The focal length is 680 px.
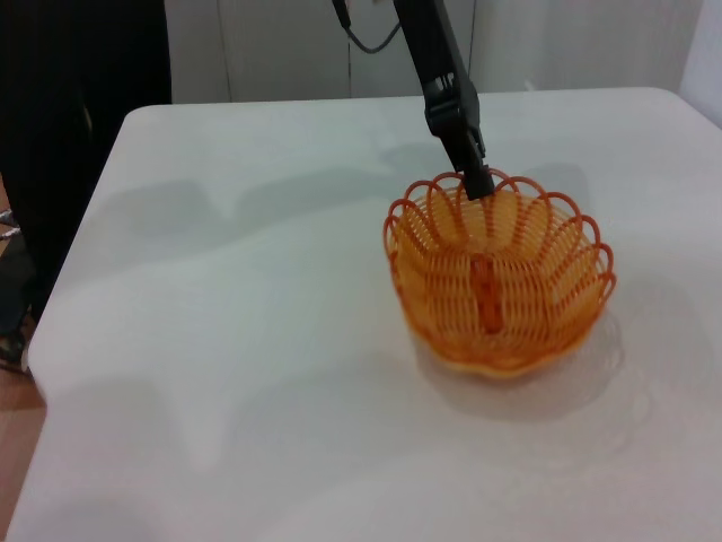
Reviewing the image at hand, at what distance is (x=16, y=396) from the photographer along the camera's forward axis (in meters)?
1.413

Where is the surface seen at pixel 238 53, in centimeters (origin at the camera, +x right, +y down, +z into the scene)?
(-29.2, -49.3, 154.5)

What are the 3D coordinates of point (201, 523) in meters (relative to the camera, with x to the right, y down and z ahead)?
(-0.082, 0.123, 0.340)

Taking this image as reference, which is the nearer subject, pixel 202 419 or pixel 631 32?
pixel 202 419

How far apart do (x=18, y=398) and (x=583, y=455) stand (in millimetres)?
1332

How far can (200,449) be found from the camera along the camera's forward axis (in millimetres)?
375

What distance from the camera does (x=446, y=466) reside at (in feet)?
1.224

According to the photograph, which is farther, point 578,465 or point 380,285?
point 380,285

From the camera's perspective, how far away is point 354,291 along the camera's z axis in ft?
1.618

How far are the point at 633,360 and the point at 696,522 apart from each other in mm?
119

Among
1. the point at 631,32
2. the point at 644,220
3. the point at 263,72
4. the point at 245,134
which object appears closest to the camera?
the point at 644,220

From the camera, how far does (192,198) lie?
589 millimetres

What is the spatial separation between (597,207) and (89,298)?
0.420 metres

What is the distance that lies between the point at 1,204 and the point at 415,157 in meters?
1.418

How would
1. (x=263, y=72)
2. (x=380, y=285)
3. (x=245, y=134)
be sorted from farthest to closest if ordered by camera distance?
(x=263, y=72)
(x=245, y=134)
(x=380, y=285)

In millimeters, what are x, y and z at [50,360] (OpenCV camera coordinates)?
(-197, 54, 427)

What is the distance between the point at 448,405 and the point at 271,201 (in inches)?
10.40

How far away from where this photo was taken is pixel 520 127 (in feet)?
2.401

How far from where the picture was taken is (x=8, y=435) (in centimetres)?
133.2

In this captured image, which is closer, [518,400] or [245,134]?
[518,400]

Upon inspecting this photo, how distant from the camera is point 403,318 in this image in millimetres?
471

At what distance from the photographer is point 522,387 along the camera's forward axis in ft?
1.388

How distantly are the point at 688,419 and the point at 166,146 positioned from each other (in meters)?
0.508
